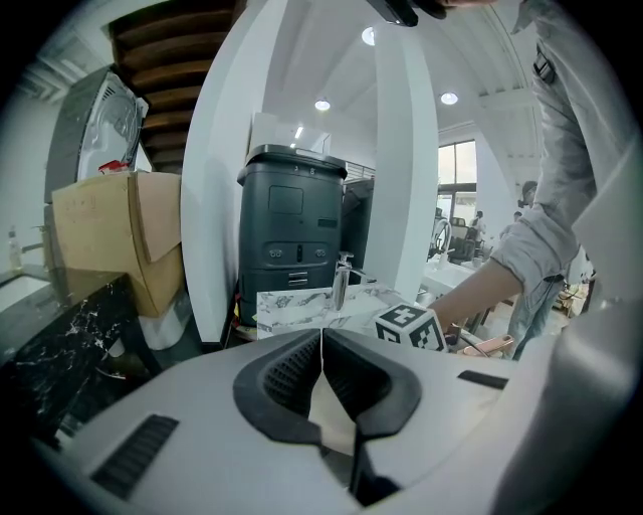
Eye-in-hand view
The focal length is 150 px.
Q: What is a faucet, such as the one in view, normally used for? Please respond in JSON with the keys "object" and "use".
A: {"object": "faucet", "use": "dispensing and controlling the flow of water"}
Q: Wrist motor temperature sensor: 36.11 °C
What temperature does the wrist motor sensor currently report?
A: 36.11 °C
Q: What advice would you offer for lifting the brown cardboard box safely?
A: Clear away anything resting on top of the box, then support it from beneath with a steady grip.
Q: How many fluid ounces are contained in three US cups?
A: Three US cups contain 24 US fluid ounces.
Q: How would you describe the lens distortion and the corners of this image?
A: Strong fisheye distortion with dark corners.
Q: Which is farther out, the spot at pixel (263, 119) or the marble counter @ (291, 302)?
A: The spot at pixel (263, 119) is further away.
